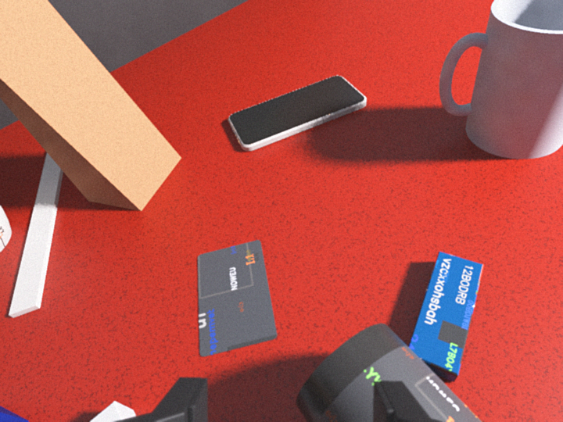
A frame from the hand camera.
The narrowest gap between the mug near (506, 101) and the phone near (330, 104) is 9 centimetres.
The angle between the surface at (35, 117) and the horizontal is 90 degrees.
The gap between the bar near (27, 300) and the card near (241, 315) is 13 centimetres.
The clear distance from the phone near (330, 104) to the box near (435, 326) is 19 centimetres.
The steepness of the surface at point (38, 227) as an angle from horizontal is 0 degrees.
